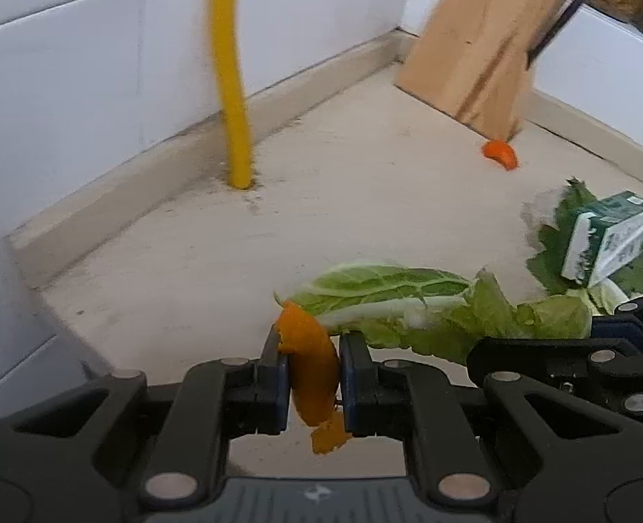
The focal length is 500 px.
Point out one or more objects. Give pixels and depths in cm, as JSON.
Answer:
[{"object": "green carton", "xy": [607, 244], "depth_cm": 34.6}, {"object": "knife block", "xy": [480, 39], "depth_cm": 48.5}, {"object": "orange peel", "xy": [310, 361], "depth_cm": 13.4}]

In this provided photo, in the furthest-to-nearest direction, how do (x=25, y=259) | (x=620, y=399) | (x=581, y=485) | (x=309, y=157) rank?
1. (x=309, y=157)
2. (x=25, y=259)
3. (x=620, y=399)
4. (x=581, y=485)

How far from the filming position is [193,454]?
6.9 centimetres

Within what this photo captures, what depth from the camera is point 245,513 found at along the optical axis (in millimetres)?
55

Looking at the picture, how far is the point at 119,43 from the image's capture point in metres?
0.268

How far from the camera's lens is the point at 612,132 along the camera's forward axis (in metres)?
0.552

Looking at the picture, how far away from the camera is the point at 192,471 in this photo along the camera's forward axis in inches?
2.52

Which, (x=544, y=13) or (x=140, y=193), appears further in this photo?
(x=544, y=13)

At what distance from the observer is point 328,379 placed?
0.448 ft

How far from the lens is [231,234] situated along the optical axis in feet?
1.189

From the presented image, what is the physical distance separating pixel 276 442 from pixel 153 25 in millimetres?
264

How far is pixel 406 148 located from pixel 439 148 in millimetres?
41

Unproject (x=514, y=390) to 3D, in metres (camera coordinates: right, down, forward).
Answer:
(0.038, 0.026, 0.092)

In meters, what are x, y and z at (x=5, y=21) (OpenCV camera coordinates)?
(-0.159, -0.116, 0.192)

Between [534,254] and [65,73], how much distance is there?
38.7 centimetres

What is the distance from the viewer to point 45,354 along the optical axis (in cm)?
35.1

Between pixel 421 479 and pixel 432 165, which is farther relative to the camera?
pixel 432 165

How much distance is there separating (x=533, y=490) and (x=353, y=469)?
21.4cm
